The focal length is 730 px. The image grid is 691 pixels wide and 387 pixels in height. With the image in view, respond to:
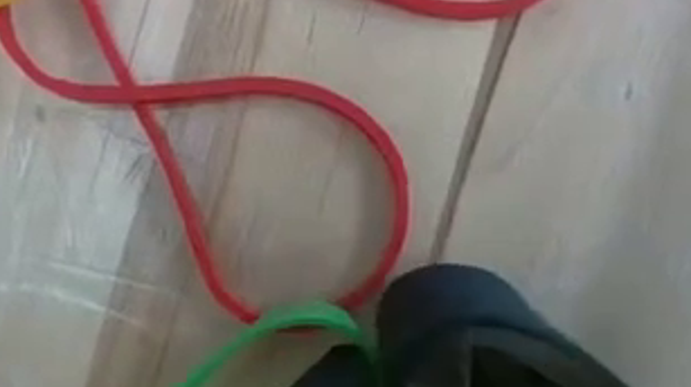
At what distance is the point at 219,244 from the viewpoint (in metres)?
0.107

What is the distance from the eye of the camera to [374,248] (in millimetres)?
109

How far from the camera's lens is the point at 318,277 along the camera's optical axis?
0.108 m

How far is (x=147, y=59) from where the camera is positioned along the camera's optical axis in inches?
4.20

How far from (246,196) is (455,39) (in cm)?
3.9

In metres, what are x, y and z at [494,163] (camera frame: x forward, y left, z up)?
(0.112, -0.022, 0.004)

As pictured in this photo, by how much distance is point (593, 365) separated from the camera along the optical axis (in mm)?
105

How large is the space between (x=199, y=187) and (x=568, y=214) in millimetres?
56

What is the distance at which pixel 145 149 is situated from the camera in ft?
0.349

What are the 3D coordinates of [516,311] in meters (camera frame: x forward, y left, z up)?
(0.103, -0.024, -0.017)

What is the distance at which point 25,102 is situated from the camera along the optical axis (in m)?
0.105

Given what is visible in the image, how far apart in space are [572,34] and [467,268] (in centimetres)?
3.9

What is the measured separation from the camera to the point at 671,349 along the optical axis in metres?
0.114

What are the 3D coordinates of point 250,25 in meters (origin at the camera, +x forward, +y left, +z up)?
(0.108, 0.013, 0.024)

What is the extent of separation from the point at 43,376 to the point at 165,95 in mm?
44

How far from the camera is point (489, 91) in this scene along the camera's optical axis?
0.367 ft

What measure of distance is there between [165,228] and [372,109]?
35 mm
